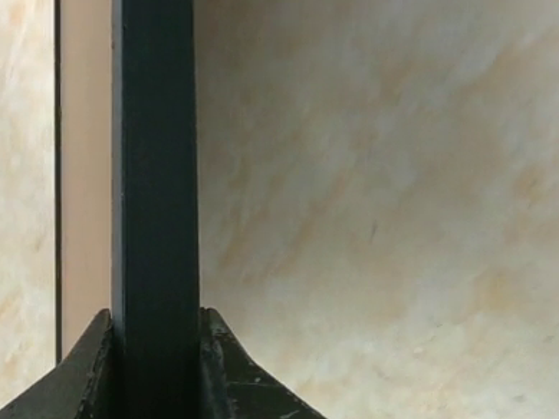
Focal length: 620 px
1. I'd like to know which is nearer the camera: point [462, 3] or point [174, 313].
Point [174, 313].
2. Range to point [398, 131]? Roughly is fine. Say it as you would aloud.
Thirty-one centimetres.
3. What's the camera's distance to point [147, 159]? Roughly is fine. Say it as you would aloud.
Twelve centimetres.
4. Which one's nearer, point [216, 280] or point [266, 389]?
Point [266, 389].
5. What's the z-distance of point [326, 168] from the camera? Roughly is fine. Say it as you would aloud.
Thirty-four centimetres.
